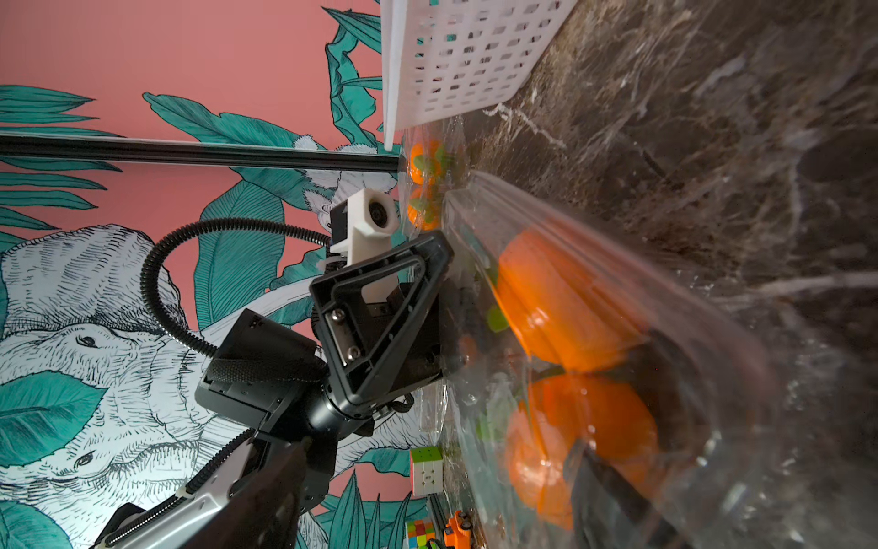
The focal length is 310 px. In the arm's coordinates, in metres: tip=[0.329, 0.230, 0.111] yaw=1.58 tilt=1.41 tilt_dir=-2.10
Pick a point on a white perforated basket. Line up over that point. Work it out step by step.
White perforated basket: pixel (464, 50)
Where the gripper would land: (708, 435)
Offset right in the picture ≈ -0.062 m
Offset up in the picture ≈ 0.177 m
Picture right, in the arm's axes = (cos(yaw), sin(yaw)) = (cos(1.58), sin(1.58)) = (-0.009, 1.000)
Picture up, in the arm's axes = (-sin(yaw), cos(yaw)) = (-1.000, -0.009)
Move = offset right × picture right + offset up × picture up = -0.062 × (-0.009, 1.000) + 0.177 × (-1.000, -0.009) = (-0.176, -0.064) m
Goal = tip + move = (0.329, 0.230) + (-0.176, -0.064) = (0.153, 0.166) m
Distance to move = √((-0.176)² + (-0.064)²) = 0.187 m
Lined up to begin with (within 0.02 m)? 0.187 ≥ 0.02, so no
